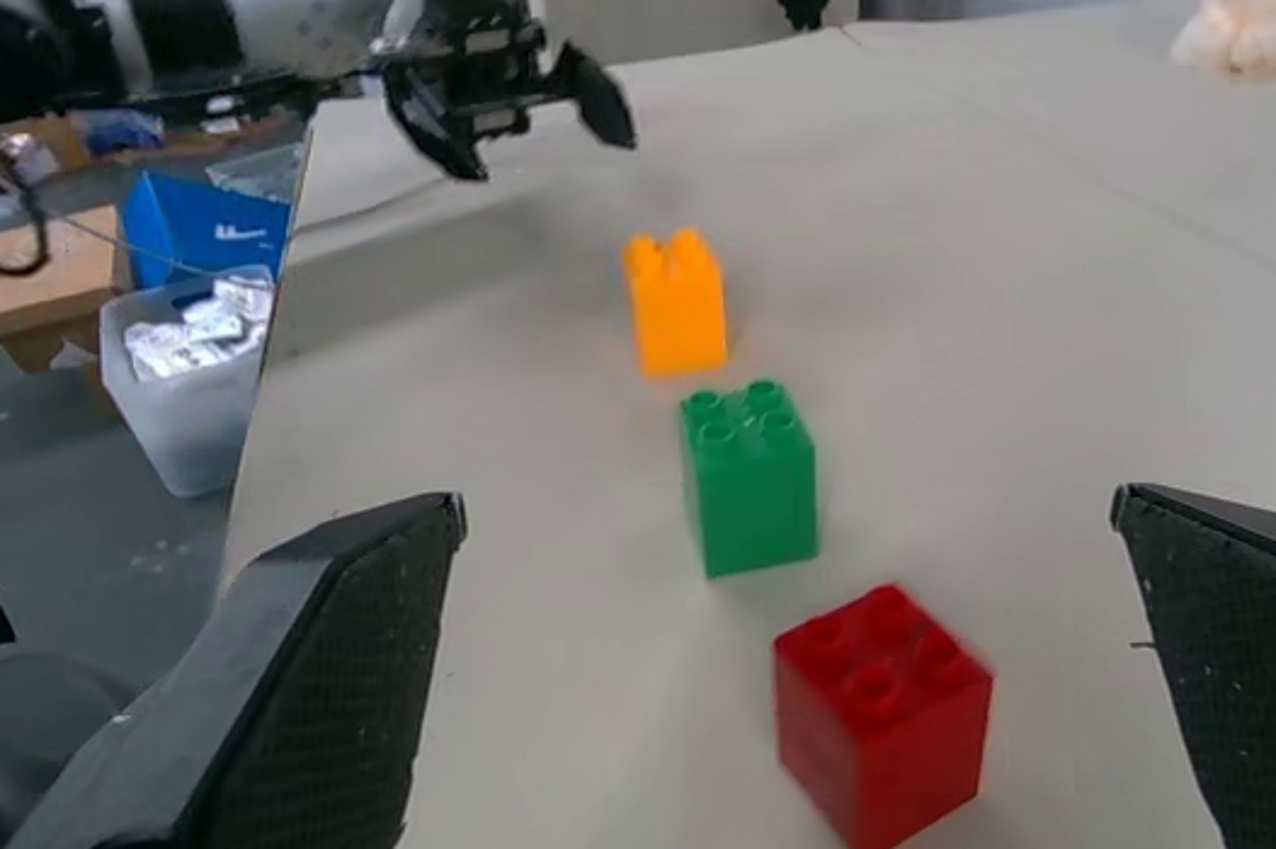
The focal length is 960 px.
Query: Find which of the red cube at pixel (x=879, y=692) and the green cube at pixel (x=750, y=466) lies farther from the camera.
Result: green cube
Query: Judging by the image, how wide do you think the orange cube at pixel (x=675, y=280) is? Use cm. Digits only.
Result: 3.0
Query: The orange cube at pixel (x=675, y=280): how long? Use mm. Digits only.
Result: 47
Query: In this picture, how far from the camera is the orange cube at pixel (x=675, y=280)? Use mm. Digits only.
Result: 322
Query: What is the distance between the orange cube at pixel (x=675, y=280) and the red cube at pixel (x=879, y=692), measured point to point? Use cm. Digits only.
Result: 18.5
